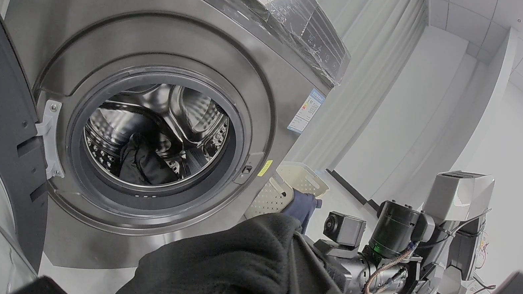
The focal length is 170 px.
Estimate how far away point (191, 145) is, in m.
0.619
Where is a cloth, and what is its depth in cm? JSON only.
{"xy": [303, 205], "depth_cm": 69.2}
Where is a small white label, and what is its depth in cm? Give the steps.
Pixel: (314, 101)
Edge pixels: (293, 131), (319, 93)
Apparent span = sqrt((319 - 293)^2 + (131 - 93)^2) = 46 px
Real span: about 11.1 cm
Depth = focal length * real span / apparent span = 170 * 11.1 / 46 = 41.0 cm
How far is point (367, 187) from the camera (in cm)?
224.8
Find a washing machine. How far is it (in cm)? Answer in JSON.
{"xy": [155, 19], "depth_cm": 14.8}
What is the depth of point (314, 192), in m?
1.032
